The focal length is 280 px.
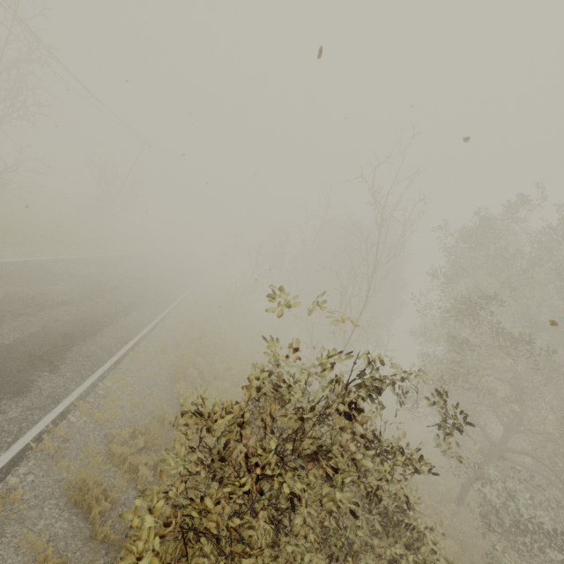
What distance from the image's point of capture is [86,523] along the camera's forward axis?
213 inches

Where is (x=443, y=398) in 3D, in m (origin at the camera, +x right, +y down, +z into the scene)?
(2.81, 2.03, 4.91)

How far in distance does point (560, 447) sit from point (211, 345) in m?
15.4

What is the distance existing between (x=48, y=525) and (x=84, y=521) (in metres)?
0.56

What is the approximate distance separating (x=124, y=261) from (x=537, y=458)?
96.7 feet

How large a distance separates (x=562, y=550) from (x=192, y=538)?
1136cm

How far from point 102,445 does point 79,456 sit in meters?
0.62

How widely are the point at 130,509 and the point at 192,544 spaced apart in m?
3.29

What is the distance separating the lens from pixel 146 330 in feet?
47.0

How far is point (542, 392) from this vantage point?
38.9ft

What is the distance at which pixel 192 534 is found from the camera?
354cm

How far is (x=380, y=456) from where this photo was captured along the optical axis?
464 cm

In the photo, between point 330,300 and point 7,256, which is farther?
point 330,300

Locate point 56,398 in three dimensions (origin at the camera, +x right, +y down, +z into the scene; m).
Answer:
(-6.01, 3.12, 7.53)

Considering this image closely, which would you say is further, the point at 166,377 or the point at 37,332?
the point at 166,377

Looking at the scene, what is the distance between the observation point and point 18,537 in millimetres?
4730

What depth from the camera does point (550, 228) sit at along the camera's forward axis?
12.5 m

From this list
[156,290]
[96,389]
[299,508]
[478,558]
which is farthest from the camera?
[156,290]

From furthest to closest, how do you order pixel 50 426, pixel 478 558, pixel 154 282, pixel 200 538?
pixel 154 282 → pixel 478 558 → pixel 50 426 → pixel 200 538

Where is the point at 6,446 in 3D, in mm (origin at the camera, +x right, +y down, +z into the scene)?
(-5650, 3372, 5785)

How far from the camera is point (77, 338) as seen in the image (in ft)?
34.3

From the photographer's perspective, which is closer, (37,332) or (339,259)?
(37,332)
